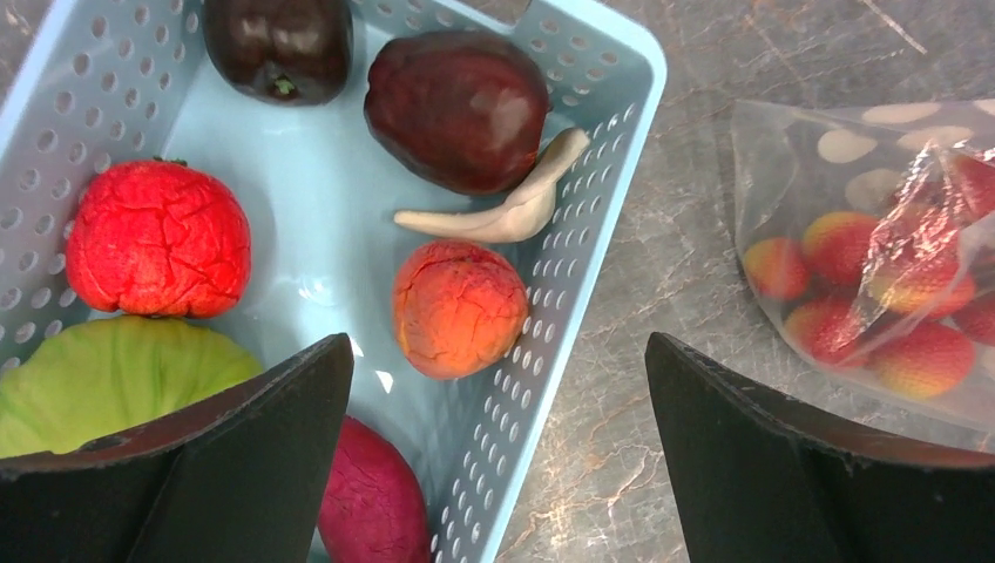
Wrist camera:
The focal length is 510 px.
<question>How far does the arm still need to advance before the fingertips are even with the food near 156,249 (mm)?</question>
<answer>48 millimeters or so.</answer>
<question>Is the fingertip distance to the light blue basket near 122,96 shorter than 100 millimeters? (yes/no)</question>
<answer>No.</answer>
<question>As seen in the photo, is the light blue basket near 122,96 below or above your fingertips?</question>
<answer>The light blue basket near 122,96 appears above the fingertips in the photo.</answer>
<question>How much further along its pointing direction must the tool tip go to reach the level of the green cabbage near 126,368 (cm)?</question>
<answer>0.9 centimeters from the fingertips.</answer>
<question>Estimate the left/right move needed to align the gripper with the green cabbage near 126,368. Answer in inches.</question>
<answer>5.2 inches left.</answer>
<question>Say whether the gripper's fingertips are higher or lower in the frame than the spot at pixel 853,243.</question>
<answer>The gripper's fingertips are lower in the frame.</answer>
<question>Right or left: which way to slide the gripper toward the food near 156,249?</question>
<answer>Left, I think.</answer>
